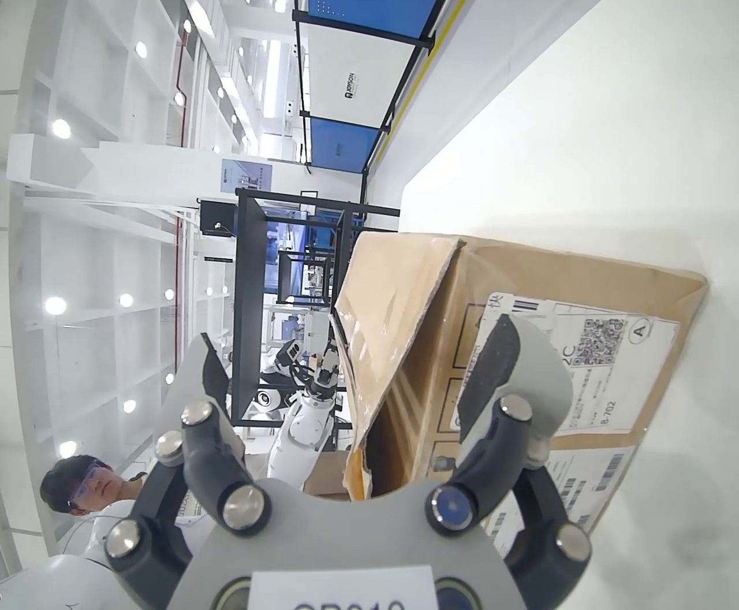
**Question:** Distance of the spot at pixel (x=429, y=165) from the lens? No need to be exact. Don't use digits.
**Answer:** Two feet

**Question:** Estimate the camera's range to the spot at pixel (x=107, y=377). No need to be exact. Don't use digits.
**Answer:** Thirteen feet

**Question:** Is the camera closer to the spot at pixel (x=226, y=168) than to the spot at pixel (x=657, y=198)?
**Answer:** No

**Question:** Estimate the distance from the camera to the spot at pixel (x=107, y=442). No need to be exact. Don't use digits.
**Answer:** Thirteen feet

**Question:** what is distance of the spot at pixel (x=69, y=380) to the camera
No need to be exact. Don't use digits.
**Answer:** Eleven feet

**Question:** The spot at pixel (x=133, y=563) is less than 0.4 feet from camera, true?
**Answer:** Yes

